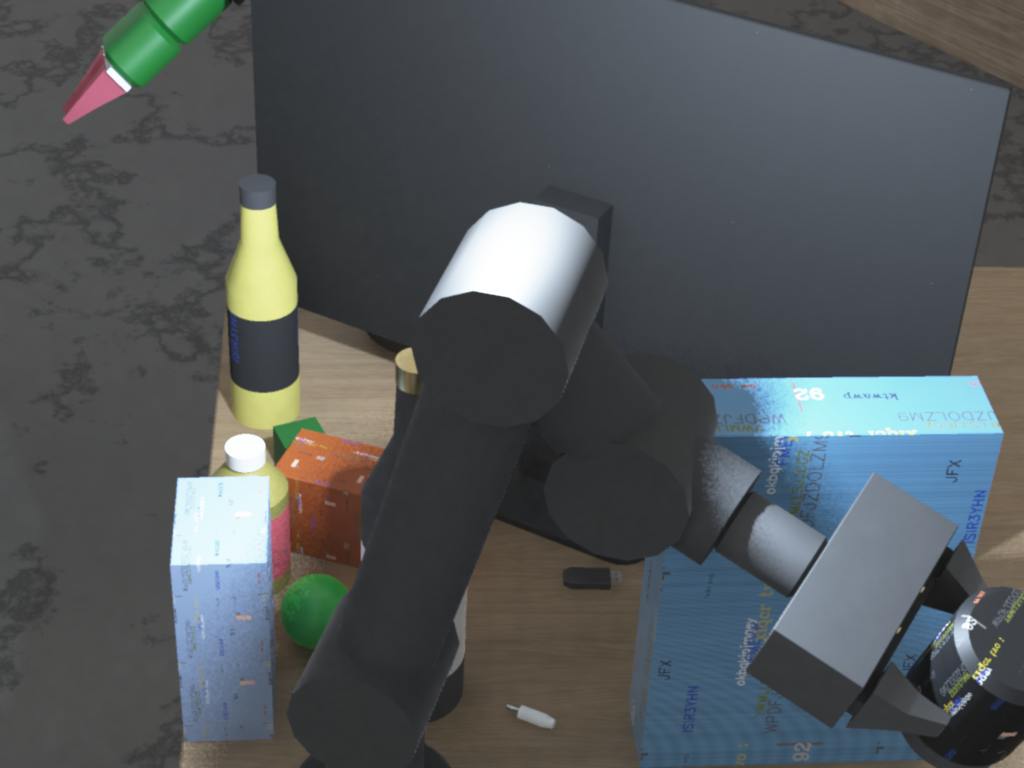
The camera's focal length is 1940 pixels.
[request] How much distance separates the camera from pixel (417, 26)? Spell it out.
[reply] One hundred forty-nine centimetres
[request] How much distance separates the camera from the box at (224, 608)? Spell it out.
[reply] One hundred thirty-two centimetres
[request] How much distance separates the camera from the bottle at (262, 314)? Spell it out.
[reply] One hundred sixty-three centimetres
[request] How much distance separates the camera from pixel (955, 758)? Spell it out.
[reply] One hundred thirteen centimetres
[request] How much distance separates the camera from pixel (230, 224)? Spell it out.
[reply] Three hundred seventy-six centimetres
